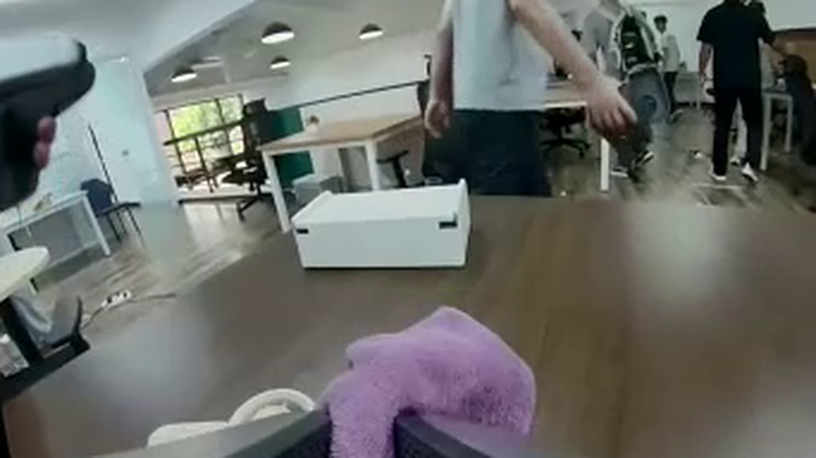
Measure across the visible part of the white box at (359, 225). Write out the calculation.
Physical span ≈ 24.7 cm
Edge pixels: (294, 225), (468, 225)
Apparent span = 468 − 294 = 174 px
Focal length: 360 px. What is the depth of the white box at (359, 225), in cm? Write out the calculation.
Depth = focal length × physical span / apparent span = 360 × 24.7 / 174 = 51.1 cm
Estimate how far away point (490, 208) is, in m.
0.650
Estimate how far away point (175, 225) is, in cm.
416.7
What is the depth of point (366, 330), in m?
0.389
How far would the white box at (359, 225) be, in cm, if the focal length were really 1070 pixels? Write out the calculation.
Depth = focal length × physical span / apparent span = 1070 × 24.7 / 174 = 151.9 cm
